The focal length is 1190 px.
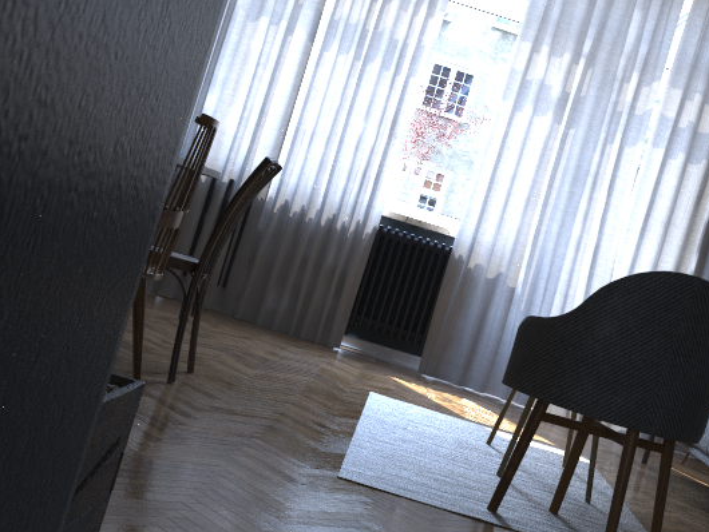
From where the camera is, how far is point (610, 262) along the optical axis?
6.59 m

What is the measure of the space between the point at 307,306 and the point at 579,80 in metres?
1.99

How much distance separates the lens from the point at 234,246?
6763 millimetres

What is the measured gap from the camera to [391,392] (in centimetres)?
549

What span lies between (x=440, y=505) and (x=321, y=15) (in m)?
4.01

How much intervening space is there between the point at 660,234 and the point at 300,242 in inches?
80.0

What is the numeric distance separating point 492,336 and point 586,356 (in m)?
3.37

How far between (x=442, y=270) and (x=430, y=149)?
728mm

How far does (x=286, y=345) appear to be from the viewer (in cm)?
615

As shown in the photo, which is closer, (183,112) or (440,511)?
(183,112)

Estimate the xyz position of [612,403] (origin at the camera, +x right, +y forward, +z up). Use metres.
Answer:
(0.71, 3.21, -0.38)

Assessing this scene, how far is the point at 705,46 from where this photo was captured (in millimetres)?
6532

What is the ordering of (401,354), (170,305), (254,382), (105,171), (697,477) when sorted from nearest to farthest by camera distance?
(105,171) → (254,382) → (697,477) → (170,305) → (401,354)

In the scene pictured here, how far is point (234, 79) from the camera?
22.0ft

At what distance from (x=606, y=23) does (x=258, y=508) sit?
464 cm

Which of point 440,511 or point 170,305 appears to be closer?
point 440,511

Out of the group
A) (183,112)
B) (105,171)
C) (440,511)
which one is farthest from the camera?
(440,511)

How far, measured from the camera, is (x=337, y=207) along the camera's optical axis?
22.0ft

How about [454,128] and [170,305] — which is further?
[454,128]

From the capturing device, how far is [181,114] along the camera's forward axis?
1.26 meters

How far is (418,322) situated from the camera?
6.75m

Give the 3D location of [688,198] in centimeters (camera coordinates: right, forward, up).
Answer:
(188, 656, 38)

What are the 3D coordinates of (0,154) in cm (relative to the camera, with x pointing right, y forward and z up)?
(-23, 81, 7)
